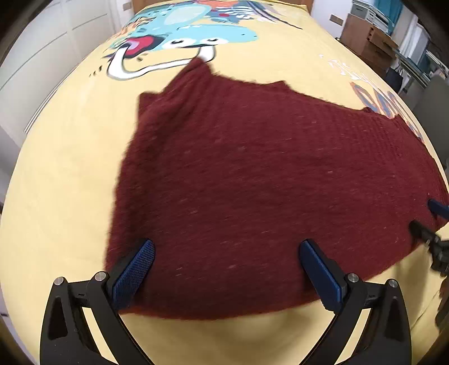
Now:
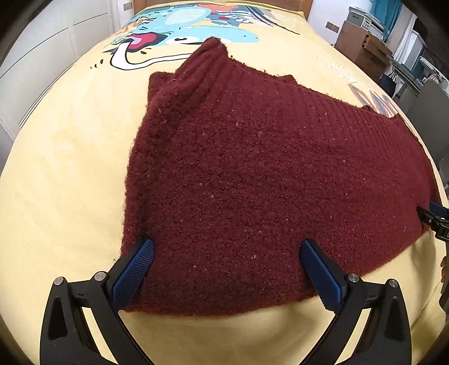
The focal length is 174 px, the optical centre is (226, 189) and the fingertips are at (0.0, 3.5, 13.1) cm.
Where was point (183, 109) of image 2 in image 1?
[170, 126]
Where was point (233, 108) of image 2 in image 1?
[216, 124]
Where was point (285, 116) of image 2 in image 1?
[268, 129]
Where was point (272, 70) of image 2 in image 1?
[268, 74]
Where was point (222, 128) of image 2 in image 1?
[205, 145]
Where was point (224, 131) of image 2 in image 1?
[206, 148]
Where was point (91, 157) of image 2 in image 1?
[89, 168]
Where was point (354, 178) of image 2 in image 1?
[340, 190]
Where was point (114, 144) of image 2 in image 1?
[109, 156]
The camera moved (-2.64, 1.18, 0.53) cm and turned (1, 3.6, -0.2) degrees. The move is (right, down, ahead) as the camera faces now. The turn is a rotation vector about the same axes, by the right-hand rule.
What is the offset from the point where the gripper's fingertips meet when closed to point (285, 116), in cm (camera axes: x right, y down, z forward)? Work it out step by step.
Match in image 1: (268, 129)
Lens distortion: too large to triangulate
Estimated depth ≈ 15.2 cm
Right of the camera ≈ 5.8 cm
Down from the camera ≈ -7.1 cm
Offset = (right, down, depth) − fingertips = (5.8, -7.1, 15.2) − (0.0, 3.5, 13.1) = (5.8, -10.6, 2.1) cm
Between the fingers? no
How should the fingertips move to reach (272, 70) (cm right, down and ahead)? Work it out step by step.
Match in image 1: (268, 74)
Lens distortion: too large to triangulate
Estimated depth ≈ 23.5 cm
Right of the camera ≈ 7.9 cm
Down from the camera ≈ -20.0 cm
Offset = (right, down, depth) − fingertips = (7.9, -20.0, 23.5) − (0.0, 3.5, 13.1) = (7.9, -23.5, 10.4) cm
Between the fingers? no
